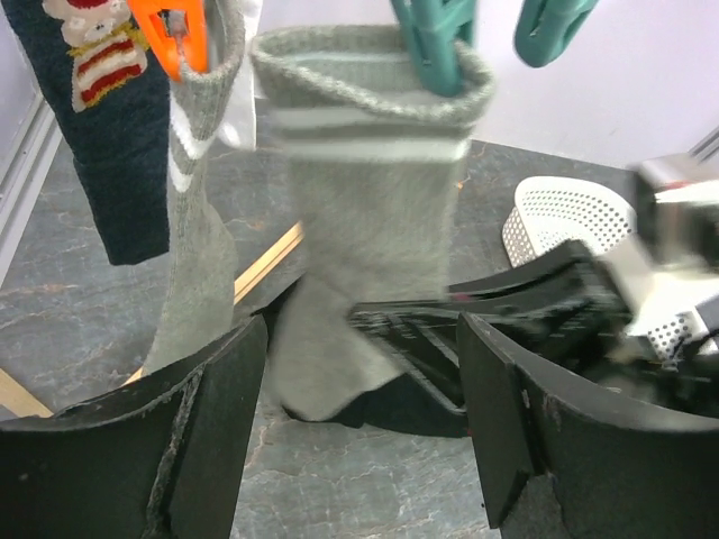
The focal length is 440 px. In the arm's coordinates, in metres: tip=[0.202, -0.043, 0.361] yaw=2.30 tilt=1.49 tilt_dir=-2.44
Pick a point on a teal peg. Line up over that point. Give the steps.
Teal peg: at (433, 39)
Going straight down, the gripper lands at: (263, 488)
Gap right in the picture ≈ 0.012 m
Gap up in the picture ≈ 0.093 m
Picture right, in the arm's axes = (cos(yaw), sin(yaw)) = (cos(2.30), sin(2.30)) = (-0.666, 0.746)
Picture up, in the arm's axes = (-sin(yaw), cos(yaw)) = (-0.746, -0.666)
Move = gap right × picture right + gap up × picture up = 0.012 × (-0.666, 0.746) + 0.093 × (-0.746, -0.666) = (-0.077, -0.053) m
Target = tip + move = (0.202, -0.043) + (-0.077, -0.053) = (0.125, -0.096) m
Length of the move = √((-0.077)² + (-0.053)²) = 0.093 m
Already lined up (within 0.02 m)? 0.093 ≥ 0.02, so no
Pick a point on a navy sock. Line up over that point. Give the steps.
Navy sock: at (112, 156)
Going straight down, the gripper lands at: (263, 488)
Gap right in the picture ≈ -0.120 m
Gap up in the picture ≈ 0.111 m
Picture right, in the arm's axes = (cos(yaw), sin(yaw)) = (cos(2.30), sin(2.30)) = (-0.666, 0.746)
Picture up, in the arm's axes = (-sin(yaw), cos(yaw)) = (-0.746, -0.666)
Move = gap right × picture right + gap up × picture up = -0.120 × (-0.666, 0.746) + 0.111 × (-0.746, -0.666) = (-0.003, -0.163) m
Target = tip + move = (0.202, -0.043) + (-0.003, -0.163) = (0.199, -0.206) m
Length of the move = √((-0.003)² + (-0.163)²) = 0.163 m
Already lined up (within 0.02 m)? 0.163 ≥ 0.02, so no
